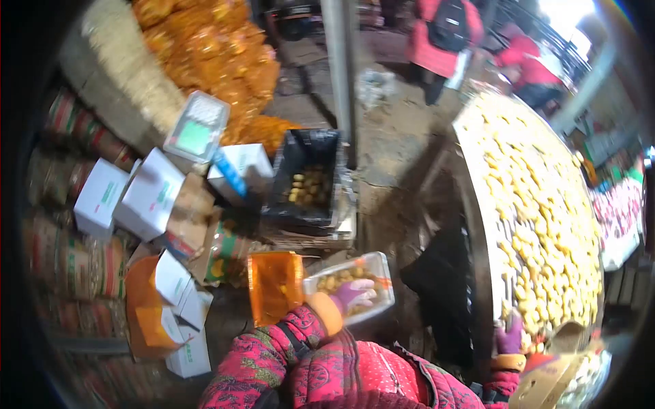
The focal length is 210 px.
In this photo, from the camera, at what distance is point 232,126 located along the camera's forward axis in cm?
145.8

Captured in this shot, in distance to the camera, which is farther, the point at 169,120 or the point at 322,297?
the point at 169,120

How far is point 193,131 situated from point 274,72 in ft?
5.833

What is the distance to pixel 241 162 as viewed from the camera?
105.1 centimetres

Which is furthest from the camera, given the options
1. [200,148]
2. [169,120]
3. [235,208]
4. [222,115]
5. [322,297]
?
[235,208]

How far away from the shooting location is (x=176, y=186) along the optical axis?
911 millimetres

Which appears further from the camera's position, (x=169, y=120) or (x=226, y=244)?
(x=226, y=244)

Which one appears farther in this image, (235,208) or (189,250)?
(235,208)

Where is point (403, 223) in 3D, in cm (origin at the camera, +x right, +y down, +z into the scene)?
(44.3, 10.8, 136.8)

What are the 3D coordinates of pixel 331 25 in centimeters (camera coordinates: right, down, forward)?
(-2.4, -64.3, 53.4)

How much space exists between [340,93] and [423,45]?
95.5 cm

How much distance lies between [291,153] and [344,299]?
670mm

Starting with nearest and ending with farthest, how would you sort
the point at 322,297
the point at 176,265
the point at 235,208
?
the point at 322,297 < the point at 176,265 < the point at 235,208

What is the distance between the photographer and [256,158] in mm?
1122

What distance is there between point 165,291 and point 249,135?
47.50 inches

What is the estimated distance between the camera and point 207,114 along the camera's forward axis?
1.668 ft

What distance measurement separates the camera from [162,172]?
0.828 meters

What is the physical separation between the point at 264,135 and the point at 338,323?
1.302m

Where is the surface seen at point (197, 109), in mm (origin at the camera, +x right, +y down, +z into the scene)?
(-427, -299, 484)

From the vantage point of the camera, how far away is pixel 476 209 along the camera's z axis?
1.779 ft

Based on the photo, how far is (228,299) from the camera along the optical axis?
1232 millimetres

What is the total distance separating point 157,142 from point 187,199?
0.393 metres

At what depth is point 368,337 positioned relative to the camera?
1.200 m
